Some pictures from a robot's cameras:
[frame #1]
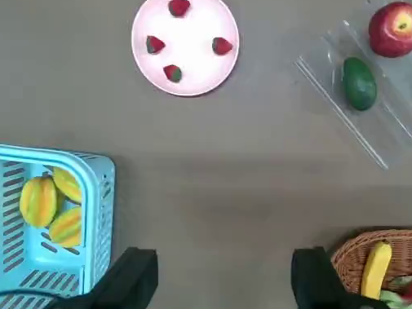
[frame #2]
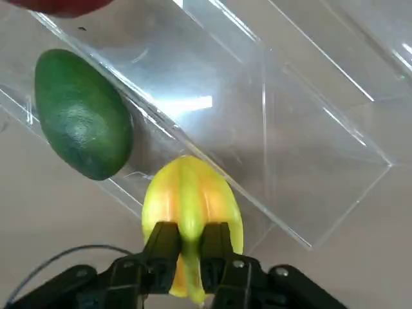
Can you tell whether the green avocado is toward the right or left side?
left
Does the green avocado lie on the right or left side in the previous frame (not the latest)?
right
